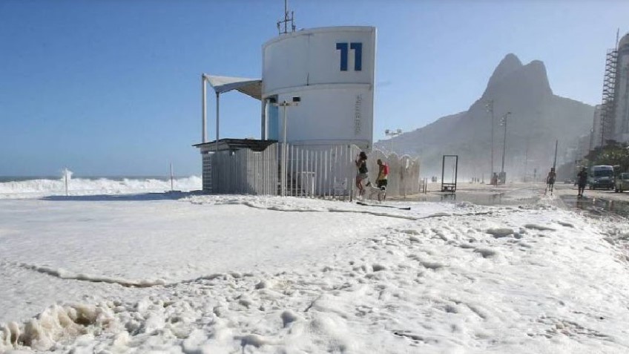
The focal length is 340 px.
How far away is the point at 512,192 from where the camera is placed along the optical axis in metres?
23.8

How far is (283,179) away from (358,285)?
949 cm

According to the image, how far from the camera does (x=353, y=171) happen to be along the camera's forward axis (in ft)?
43.5

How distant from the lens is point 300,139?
18.2 meters

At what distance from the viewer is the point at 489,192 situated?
77.0 ft

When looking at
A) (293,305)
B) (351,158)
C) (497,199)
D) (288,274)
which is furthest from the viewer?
(497,199)

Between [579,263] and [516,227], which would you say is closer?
[579,263]

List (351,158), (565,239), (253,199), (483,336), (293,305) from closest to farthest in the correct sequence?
1. (483,336)
2. (293,305)
3. (565,239)
4. (253,199)
5. (351,158)

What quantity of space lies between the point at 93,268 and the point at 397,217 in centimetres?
629

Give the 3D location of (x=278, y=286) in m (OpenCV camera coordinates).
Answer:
(-0.37, 1.13, 3.54)

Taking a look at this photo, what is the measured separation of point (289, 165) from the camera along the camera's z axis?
1471 cm

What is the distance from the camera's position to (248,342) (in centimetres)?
239

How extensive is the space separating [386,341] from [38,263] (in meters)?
4.15

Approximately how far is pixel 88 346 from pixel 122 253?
2476 mm

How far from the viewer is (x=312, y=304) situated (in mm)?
3025

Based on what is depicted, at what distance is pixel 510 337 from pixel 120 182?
40.5m

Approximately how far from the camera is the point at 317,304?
3.01 metres

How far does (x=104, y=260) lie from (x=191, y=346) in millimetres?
2658

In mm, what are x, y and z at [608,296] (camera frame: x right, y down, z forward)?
(2955, 1200, 3424)

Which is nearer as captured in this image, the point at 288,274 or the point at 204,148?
the point at 288,274

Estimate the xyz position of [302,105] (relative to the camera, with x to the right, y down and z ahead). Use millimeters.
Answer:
(-649, -3814, 18062)

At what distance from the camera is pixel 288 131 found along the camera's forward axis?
1880 cm

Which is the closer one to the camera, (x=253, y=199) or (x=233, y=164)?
(x=253, y=199)
